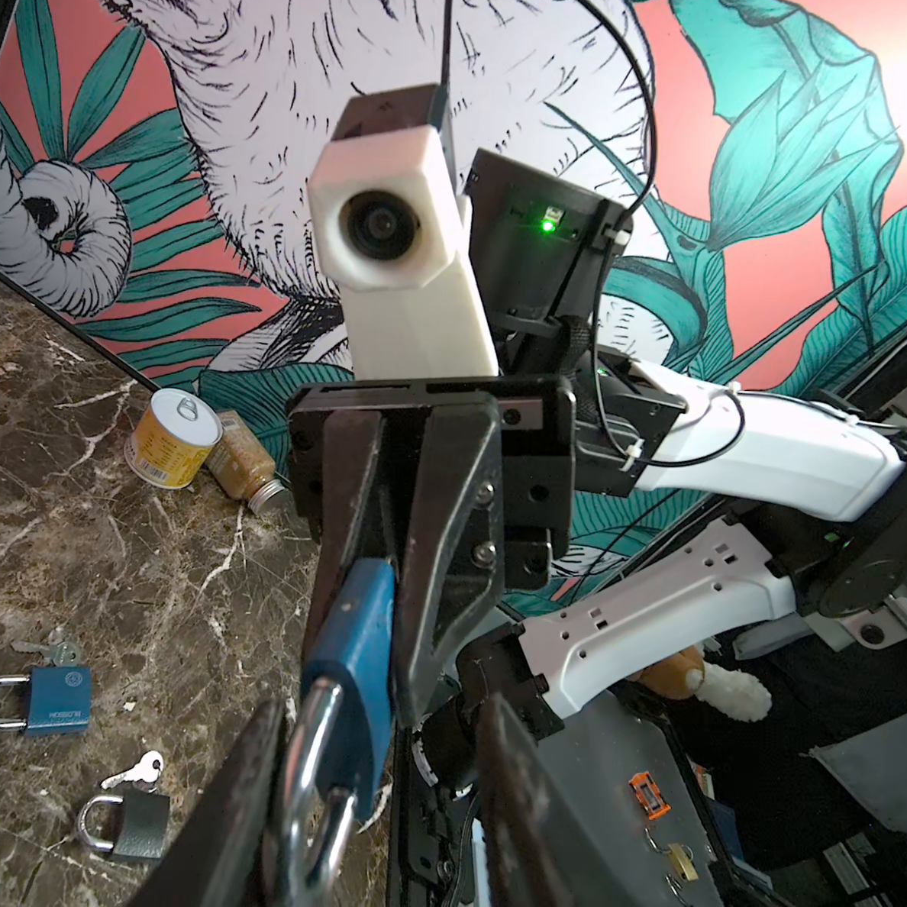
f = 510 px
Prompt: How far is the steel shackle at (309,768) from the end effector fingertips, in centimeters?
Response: 1.7 cm.

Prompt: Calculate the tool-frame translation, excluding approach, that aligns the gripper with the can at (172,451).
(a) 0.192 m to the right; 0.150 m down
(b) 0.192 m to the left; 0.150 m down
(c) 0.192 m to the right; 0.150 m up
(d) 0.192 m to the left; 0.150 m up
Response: b

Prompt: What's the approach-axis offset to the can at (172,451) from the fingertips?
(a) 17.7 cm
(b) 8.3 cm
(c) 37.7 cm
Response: c

